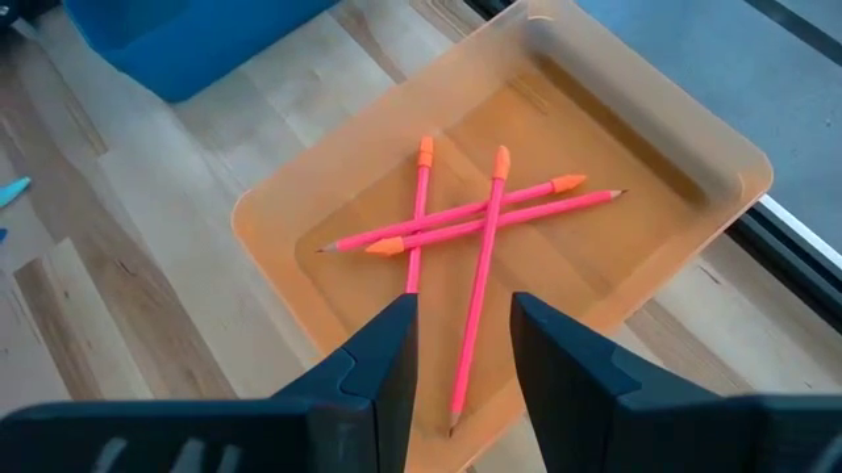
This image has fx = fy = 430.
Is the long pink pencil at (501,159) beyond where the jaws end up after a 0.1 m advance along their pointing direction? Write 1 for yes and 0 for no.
1

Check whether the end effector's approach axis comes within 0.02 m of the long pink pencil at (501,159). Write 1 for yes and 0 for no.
0

